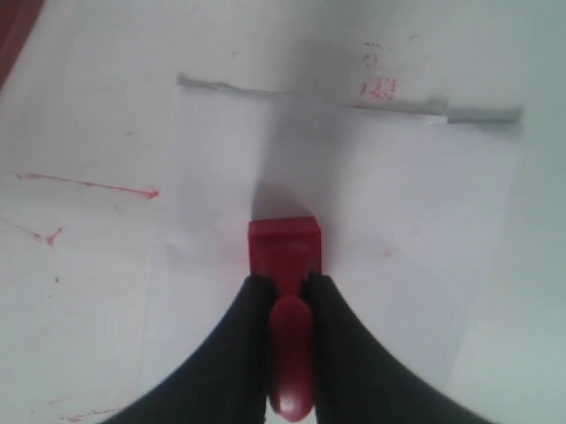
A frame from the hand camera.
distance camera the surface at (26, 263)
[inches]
5.2 in.
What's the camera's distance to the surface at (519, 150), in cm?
14.0 cm.
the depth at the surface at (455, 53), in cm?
13.2 cm.
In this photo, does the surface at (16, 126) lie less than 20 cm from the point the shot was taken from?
Yes.
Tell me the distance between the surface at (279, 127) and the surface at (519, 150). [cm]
7.7 cm.
